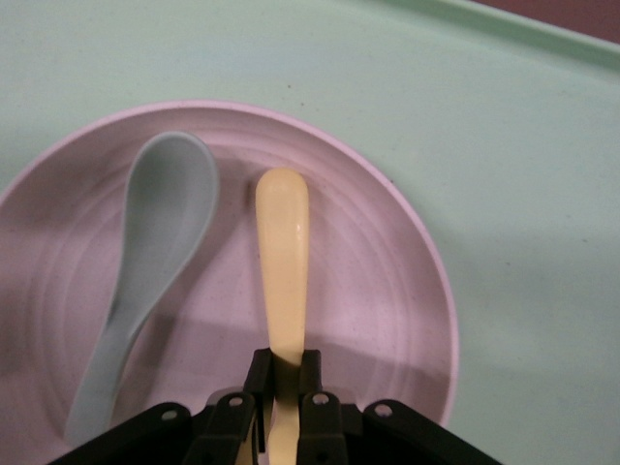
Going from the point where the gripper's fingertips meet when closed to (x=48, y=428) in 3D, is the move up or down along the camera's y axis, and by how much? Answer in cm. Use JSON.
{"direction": "down", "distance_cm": 2.7}

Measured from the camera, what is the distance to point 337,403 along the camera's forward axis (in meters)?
0.116

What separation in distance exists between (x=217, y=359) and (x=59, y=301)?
0.241ft

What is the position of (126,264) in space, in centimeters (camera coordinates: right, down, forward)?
(-7.7, 1.3, 15.5)

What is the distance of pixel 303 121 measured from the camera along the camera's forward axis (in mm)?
163

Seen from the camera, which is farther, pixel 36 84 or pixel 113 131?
pixel 36 84

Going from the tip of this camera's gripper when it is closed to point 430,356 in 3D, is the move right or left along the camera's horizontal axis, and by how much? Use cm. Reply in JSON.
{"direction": "right", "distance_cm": 6.0}

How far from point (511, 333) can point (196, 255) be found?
0.482 ft

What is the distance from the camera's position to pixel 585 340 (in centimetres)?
17.1

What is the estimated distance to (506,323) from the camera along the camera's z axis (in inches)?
6.71

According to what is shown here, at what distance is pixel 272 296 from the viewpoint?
0.151 meters

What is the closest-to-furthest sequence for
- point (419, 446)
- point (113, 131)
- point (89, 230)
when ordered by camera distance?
point (419, 446)
point (113, 131)
point (89, 230)

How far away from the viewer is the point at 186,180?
146mm

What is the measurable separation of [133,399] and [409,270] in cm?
13.7

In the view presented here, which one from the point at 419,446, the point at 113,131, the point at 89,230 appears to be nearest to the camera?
the point at 419,446

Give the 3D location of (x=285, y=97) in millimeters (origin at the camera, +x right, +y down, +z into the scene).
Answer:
(-12, -59, 161)

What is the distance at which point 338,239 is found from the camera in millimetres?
164

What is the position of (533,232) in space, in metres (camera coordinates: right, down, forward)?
(0.099, -0.001, 0.167)

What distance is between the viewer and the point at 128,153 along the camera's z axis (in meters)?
0.148

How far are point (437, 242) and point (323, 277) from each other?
53 millimetres

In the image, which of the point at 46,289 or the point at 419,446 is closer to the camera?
the point at 419,446

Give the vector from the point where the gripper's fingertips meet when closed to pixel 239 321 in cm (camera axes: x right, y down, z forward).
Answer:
(-2.2, -2.1, 0.4)

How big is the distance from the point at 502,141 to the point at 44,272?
0.205 m

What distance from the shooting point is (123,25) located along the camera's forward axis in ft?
0.523

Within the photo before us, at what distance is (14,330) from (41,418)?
0.137ft

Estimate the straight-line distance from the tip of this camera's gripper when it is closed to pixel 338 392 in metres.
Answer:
0.026
